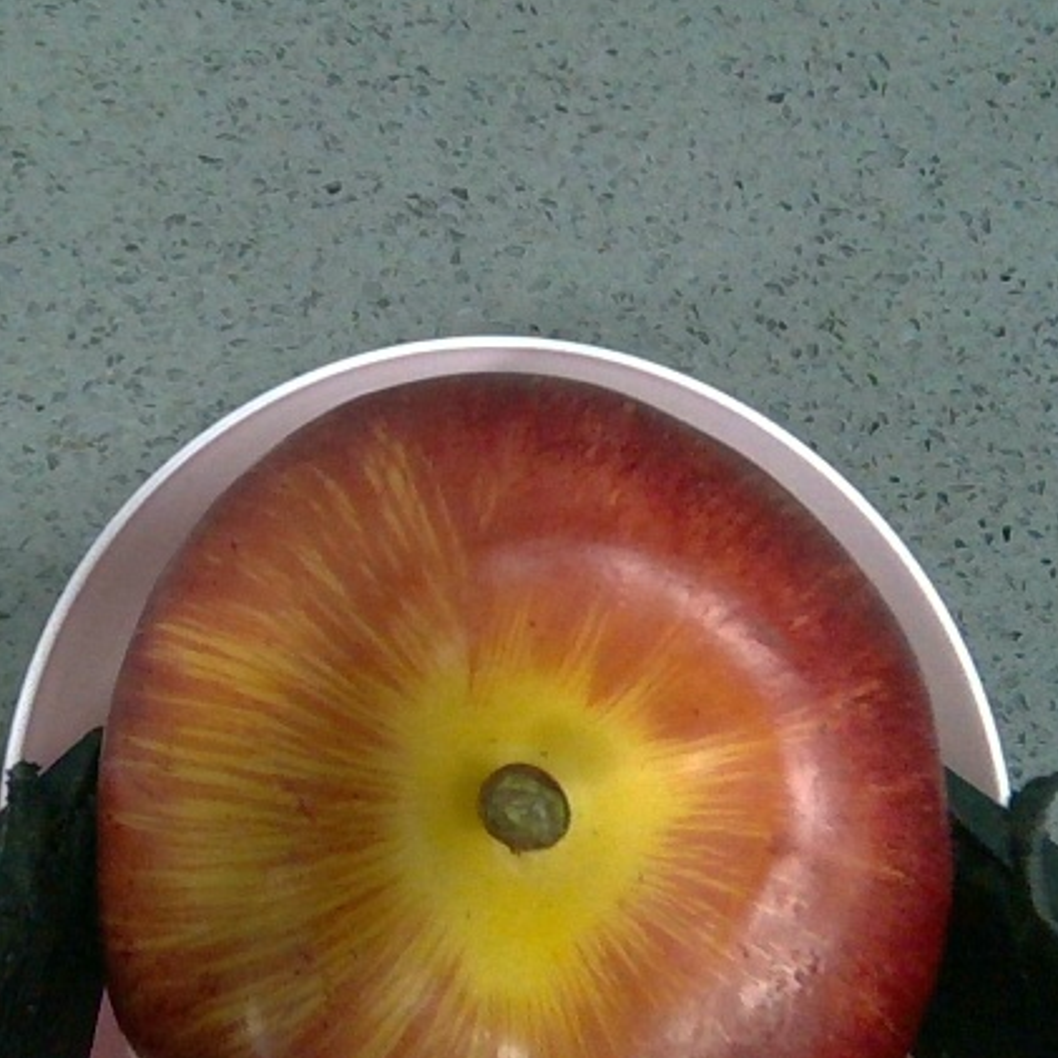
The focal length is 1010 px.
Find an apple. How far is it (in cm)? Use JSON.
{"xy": [529, 848], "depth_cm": 7.3}
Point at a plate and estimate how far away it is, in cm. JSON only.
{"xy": [76, 634], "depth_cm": 12.0}
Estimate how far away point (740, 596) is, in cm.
7.5
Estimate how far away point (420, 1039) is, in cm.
7.0
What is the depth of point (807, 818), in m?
0.07
